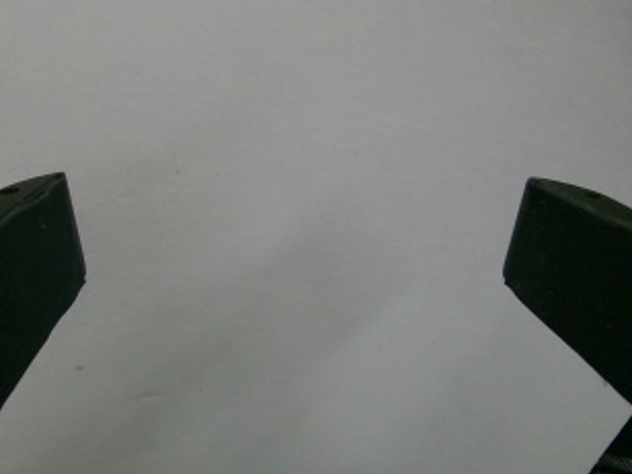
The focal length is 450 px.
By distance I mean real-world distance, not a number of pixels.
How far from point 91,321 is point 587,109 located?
10.68 inches

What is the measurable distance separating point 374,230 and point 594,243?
0.116 meters

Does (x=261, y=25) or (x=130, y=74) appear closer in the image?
(x=130, y=74)

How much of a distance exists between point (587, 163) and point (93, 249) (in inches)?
9.35

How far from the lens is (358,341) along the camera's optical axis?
0.166m

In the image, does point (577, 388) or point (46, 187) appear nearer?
point (46, 187)

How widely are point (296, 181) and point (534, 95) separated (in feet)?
0.498

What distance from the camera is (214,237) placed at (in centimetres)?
17.2

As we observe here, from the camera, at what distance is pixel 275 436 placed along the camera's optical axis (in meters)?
0.144

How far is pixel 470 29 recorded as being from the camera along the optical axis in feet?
0.898

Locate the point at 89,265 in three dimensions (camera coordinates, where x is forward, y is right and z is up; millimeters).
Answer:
(155, -83, -11)

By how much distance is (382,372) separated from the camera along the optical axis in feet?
0.533

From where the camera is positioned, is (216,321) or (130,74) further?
(130,74)

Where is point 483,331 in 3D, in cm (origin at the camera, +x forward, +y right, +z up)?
(18.0, 6.4, -3.7)

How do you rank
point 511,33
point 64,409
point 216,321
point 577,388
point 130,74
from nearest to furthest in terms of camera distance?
point 64,409 → point 216,321 → point 577,388 → point 130,74 → point 511,33

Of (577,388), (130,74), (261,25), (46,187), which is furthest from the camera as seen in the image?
(261,25)

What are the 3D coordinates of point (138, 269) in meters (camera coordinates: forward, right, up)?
(0.159, -0.066, -0.012)

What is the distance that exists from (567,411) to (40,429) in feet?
0.594

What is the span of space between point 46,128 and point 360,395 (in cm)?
16.6

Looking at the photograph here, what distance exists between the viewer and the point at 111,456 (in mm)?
130

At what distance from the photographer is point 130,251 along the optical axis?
0.530 feet

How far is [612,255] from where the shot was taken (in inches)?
2.89

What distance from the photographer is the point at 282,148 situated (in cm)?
20.0
